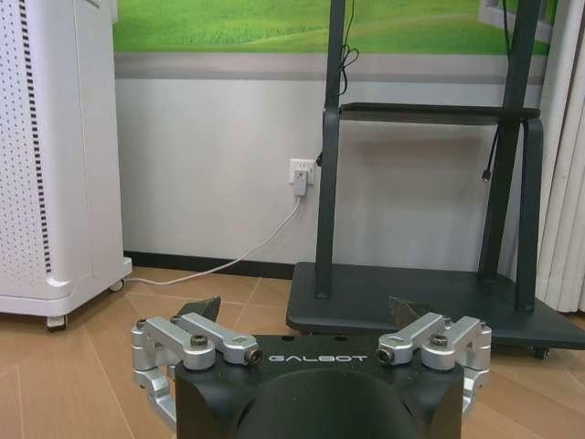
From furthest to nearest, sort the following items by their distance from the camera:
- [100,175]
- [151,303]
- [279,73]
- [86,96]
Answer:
1. [279,73]
2. [151,303]
3. [100,175]
4. [86,96]

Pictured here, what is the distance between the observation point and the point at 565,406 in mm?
706

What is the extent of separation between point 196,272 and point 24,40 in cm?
85.6

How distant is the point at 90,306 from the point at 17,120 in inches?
21.28

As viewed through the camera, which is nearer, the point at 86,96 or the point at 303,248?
the point at 86,96

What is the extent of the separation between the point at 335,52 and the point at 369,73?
7.20 inches

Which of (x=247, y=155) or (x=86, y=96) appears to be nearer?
(x=86, y=96)

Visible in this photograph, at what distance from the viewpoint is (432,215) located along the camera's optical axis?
1.217 metres

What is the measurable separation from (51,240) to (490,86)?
1307 millimetres

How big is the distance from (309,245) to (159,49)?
0.849m

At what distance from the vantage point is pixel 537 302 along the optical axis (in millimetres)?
979

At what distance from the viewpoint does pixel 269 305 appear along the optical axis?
3.602ft

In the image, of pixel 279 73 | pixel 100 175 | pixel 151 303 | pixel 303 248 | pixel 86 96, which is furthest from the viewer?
pixel 303 248

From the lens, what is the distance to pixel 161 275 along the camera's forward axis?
1293mm

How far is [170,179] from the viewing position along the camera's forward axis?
1303 millimetres

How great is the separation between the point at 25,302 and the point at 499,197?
1313 millimetres

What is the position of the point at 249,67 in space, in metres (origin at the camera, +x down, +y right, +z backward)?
(-0.518, -0.130, -1.191)

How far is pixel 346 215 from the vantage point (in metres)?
1.251

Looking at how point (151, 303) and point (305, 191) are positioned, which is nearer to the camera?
point (151, 303)

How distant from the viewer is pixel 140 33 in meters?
1.210

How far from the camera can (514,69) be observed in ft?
3.292

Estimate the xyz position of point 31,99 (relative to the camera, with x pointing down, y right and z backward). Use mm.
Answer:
(-261, -545, -754)

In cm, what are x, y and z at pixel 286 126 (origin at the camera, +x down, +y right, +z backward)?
(-32.5, -0.5, -121.6)
